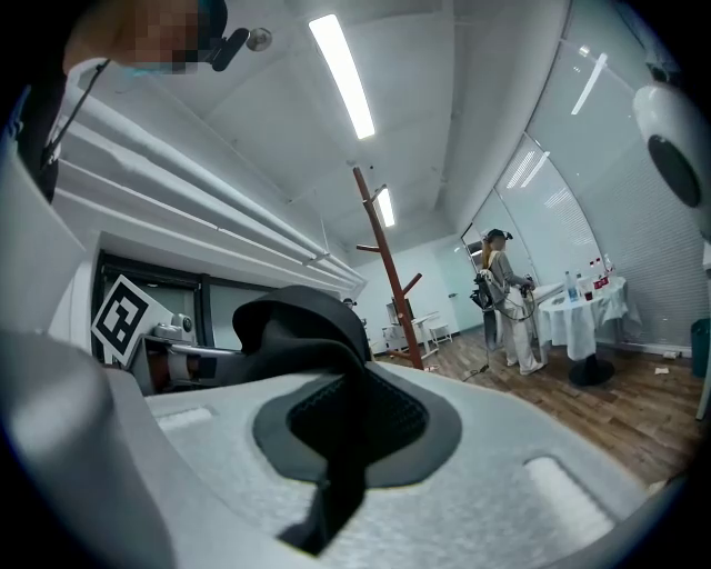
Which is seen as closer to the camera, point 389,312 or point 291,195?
point 291,195

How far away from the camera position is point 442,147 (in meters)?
2.466

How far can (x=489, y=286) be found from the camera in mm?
1592

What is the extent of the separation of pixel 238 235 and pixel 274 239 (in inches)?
15.21

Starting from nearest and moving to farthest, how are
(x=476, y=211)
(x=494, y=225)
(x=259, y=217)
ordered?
1. (x=259, y=217)
2. (x=494, y=225)
3. (x=476, y=211)

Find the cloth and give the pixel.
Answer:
(297, 326)

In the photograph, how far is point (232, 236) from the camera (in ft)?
4.654

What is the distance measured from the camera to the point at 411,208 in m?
4.269

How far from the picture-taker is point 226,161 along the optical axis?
58.46 inches

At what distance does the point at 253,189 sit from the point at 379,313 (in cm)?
396.0

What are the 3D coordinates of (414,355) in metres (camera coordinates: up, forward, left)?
(-0.254, 0.528, -0.193)

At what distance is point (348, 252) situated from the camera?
5.274 meters

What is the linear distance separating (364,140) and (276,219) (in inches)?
77.08

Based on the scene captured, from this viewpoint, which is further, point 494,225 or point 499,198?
point 494,225

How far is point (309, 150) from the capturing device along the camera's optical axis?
2023 millimetres

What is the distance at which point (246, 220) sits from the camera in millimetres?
1301

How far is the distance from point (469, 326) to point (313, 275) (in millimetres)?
4005

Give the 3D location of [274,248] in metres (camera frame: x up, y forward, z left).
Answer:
(0.373, 1.811, 0.964)
